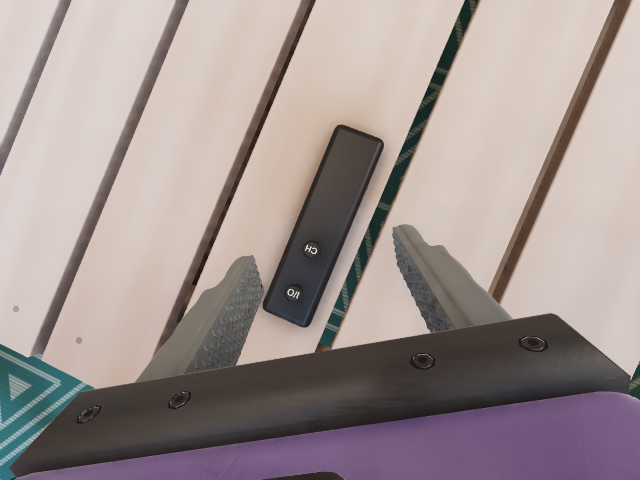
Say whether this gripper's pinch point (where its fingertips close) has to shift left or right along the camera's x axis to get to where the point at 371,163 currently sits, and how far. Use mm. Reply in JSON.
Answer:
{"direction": "right", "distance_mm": 36}

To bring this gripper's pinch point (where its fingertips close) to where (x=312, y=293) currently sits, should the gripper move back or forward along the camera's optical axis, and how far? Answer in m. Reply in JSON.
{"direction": "forward", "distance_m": 0.070}

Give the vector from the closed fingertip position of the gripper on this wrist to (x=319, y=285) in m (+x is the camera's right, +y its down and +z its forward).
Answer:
(-0.004, 0.023, 0.070)

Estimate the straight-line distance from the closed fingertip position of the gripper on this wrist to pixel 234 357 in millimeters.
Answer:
74

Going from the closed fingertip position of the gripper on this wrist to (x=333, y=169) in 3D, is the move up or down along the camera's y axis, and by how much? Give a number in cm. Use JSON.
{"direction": "up", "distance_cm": 6.6}

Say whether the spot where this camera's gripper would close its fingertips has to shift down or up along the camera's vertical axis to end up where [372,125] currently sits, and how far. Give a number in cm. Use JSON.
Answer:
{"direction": "up", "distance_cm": 10.4}

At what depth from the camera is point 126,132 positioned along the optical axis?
11.70 inches

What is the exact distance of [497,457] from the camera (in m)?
0.044

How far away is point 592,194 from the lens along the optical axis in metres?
0.252

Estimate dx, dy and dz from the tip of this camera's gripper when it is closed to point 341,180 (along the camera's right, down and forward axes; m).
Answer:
(0.013, -0.057, 0.070)

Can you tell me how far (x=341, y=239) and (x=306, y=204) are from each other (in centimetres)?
3.8

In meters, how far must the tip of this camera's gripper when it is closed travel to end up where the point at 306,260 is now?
0.072

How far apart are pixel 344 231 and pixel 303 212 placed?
35 mm

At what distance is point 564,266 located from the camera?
9.96 inches

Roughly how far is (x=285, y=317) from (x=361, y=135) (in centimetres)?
15.2

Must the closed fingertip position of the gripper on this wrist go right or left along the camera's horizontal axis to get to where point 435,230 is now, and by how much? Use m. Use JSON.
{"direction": "right", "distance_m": 0.088}

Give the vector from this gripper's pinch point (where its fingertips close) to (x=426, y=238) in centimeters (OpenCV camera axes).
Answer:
(8.1, -1.3, 7.8)

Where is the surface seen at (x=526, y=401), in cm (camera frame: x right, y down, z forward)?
(3.4, 2.6, 5.4)

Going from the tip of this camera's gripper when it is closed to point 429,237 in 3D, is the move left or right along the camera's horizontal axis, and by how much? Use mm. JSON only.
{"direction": "right", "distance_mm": 83}

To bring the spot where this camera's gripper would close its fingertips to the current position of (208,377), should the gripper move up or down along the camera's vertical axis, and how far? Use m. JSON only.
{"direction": "down", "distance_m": 0.019}
